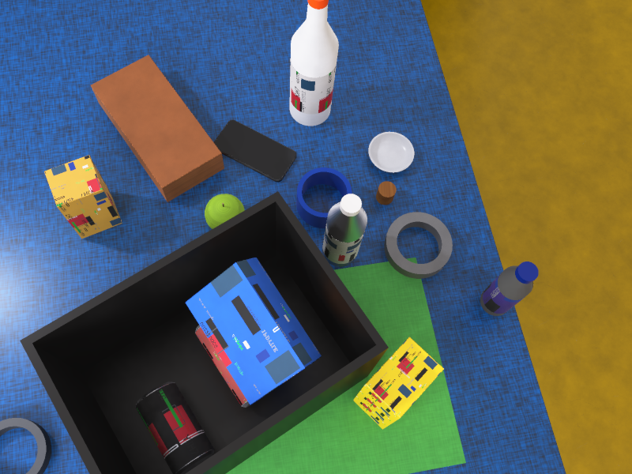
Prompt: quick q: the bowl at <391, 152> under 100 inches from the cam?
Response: yes

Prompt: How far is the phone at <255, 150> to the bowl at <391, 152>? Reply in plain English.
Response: ~9.6 inches

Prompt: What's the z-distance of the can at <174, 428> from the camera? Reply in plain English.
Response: Approximately 36.8 inches.

